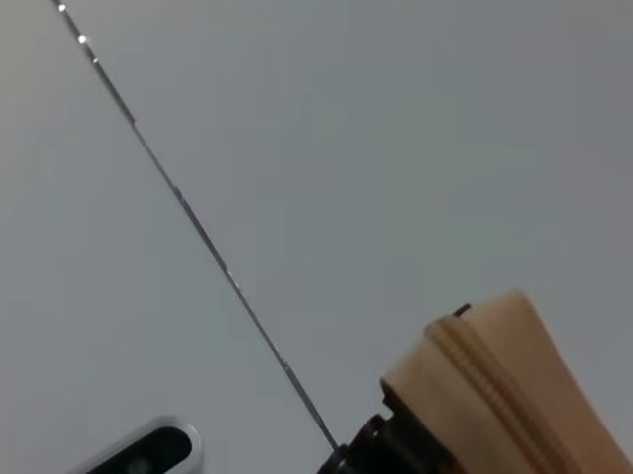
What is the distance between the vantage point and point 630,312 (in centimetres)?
75.4

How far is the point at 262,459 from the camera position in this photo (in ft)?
2.40

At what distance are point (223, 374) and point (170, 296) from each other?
6.6cm

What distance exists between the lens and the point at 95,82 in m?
0.70

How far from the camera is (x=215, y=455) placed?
0.73m

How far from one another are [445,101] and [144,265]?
0.24 m

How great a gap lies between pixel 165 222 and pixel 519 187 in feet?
0.82

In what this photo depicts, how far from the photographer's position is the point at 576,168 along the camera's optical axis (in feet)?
2.44

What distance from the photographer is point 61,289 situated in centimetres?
70.7

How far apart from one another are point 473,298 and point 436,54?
173 mm

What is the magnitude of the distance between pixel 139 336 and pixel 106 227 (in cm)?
7.8

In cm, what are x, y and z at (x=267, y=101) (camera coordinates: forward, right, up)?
(71.4, -3.4, 9.3)

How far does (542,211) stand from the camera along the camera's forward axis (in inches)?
29.20

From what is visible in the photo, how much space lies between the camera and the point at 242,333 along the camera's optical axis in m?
0.72

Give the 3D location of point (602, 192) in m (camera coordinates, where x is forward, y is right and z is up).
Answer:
(0.746, 0.204, 0.031)

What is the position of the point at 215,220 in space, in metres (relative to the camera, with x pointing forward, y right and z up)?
(0.716, -0.069, 0.011)

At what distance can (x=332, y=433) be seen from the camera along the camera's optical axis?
0.74m

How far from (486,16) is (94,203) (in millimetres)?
299
